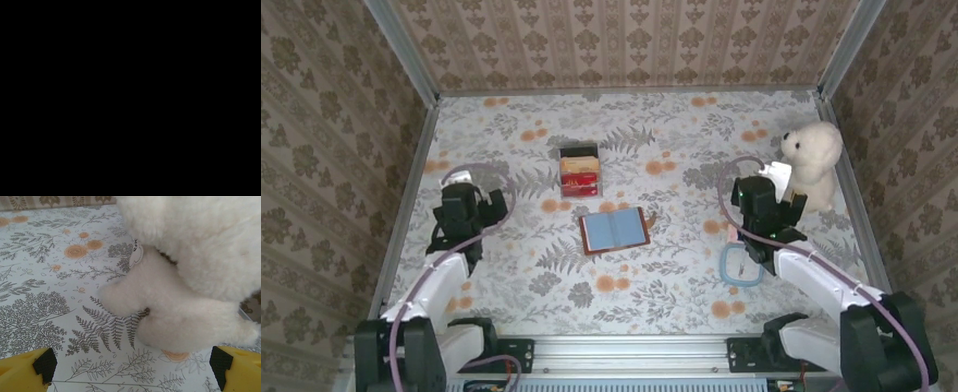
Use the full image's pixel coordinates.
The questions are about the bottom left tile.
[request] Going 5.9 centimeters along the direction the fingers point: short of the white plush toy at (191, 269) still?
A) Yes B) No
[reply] B
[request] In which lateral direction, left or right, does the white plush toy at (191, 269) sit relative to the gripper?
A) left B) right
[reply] B
